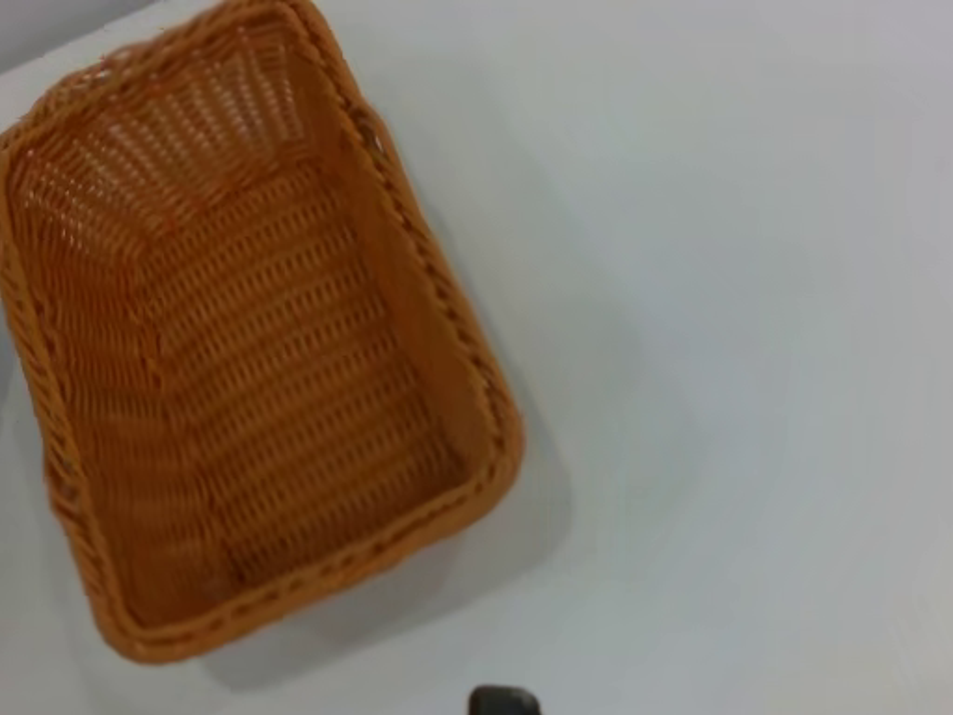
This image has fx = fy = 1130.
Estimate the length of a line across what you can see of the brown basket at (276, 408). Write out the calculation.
Physical size ≈ 19.9 cm
Edges: (36, 410), (426, 229)
Size in the image = √((426 − 36)² + (410 − 229)²) = 430 px
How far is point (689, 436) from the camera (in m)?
0.517
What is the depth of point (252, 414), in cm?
58.5
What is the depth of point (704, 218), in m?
0.553
